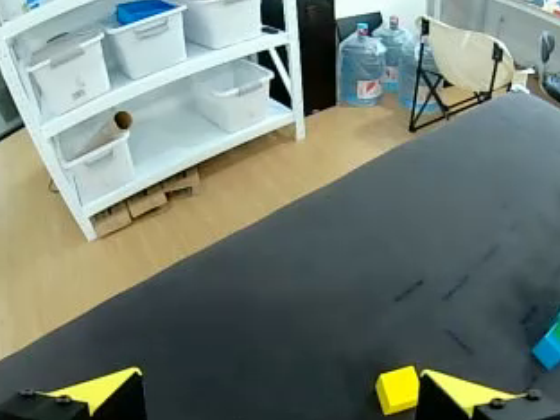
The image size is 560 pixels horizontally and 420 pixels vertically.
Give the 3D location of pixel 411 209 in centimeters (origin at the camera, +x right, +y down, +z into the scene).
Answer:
(16.6, -0.3, 45.8)

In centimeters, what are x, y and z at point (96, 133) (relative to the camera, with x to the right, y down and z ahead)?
(-75.1, -32.3, 140.2)

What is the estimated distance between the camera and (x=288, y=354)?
0.331 meters

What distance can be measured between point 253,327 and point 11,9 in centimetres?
166.1

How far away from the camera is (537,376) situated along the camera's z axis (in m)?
0.279

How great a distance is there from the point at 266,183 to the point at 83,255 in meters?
0.845

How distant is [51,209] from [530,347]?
1.945 meters

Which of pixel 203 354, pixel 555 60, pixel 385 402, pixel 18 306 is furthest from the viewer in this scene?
pixel 555 60

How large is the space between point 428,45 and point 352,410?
1745mm

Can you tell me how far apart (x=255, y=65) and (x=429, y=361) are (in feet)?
5.215

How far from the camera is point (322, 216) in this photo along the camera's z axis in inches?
18.08

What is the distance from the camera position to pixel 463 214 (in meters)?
0.444

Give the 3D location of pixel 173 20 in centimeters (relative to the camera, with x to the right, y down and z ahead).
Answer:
(-38.0, -68.8, 120.5)

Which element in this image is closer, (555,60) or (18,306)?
(18,306)

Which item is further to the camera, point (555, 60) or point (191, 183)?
point (555, 60)

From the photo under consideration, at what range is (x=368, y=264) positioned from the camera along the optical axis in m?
0.399

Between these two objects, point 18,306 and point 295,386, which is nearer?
point 295,386

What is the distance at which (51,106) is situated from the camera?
3.668 feet

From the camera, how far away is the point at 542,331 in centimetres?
31.3

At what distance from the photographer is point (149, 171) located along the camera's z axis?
1.511m

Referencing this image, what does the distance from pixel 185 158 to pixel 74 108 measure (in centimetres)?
53.0

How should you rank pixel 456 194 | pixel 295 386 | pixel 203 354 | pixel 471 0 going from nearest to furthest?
pixel 295 386 → pixel 203 354 → pixel 456 194 → pixel 471 0

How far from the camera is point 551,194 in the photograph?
1.519 ft
